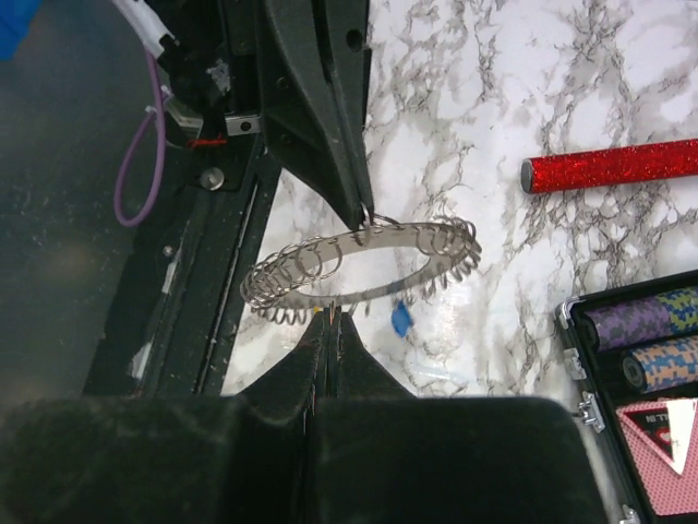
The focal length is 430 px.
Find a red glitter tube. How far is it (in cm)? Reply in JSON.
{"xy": [665, 161], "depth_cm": 43.8}
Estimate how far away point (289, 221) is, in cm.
49.9
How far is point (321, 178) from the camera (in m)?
0.212
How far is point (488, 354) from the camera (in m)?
0.436
